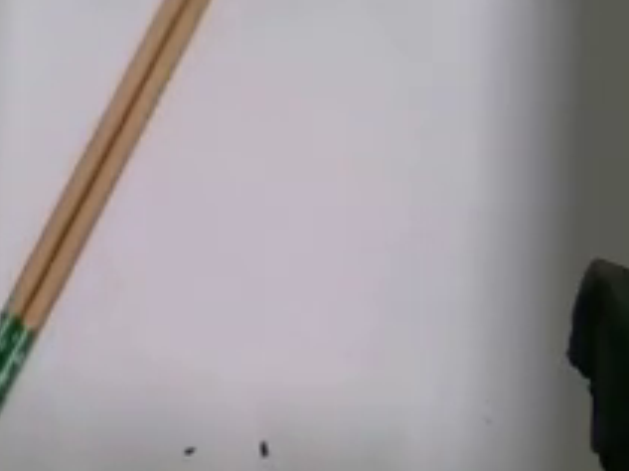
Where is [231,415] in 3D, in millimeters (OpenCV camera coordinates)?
(-27, 58, 306)

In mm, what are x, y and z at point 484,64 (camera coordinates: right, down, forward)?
(56, -58, 352)

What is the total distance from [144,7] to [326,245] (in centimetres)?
9.7

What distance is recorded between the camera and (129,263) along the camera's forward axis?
303 millimetres

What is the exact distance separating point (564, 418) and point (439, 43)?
0.134 m

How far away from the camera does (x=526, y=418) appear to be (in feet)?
1.113

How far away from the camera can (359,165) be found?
1.092 ft

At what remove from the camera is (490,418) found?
33.6cm

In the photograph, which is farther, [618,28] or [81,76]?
[618,28]

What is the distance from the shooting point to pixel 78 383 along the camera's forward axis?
29.2 cm

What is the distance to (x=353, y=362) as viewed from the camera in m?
0.323

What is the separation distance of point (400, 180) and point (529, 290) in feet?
0.191

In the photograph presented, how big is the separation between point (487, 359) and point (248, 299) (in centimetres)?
8.5

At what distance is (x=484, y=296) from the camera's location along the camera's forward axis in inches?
13.43

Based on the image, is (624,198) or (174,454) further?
(624,198)

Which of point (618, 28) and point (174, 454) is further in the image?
point (618, 28)

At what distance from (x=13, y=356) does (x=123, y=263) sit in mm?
45

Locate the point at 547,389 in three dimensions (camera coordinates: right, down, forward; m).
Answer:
(0.077, 0.053, 0.343)

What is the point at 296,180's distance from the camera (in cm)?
32.5

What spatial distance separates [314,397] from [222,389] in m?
0.031

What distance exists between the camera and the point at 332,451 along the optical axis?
316 mm
